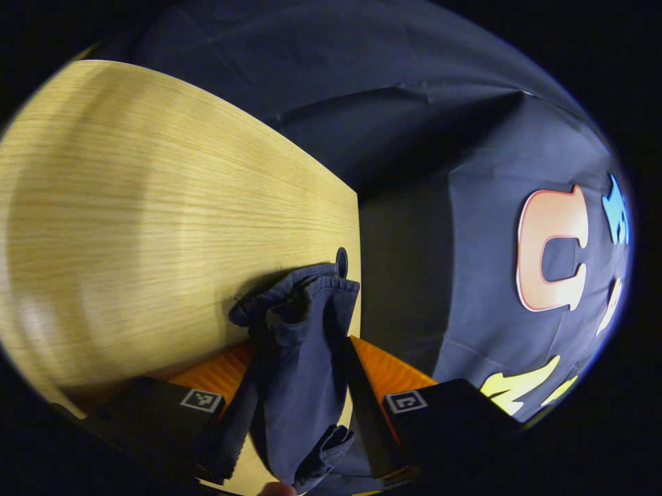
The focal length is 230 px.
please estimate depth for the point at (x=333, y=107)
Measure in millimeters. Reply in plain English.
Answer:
The depth of the point at (x=333, y=107) is 375 mm.
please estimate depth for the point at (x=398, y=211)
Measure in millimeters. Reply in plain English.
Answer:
The depth of the point at (x=398, y=211) is 397 mm.
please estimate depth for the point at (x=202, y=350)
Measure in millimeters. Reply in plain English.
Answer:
The depth of the point at (x=202, y=350) is 92 mm.
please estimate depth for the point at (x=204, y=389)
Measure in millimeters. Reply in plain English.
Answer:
The depth of the point at (x=204, y=389) is 62 mm.
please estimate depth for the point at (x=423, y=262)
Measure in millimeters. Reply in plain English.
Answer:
The depth of the point at (x=423, y=262) is 375 mm.
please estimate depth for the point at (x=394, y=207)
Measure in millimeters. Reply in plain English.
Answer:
The depth of the point at (x=394, y=207) is 402 mm.
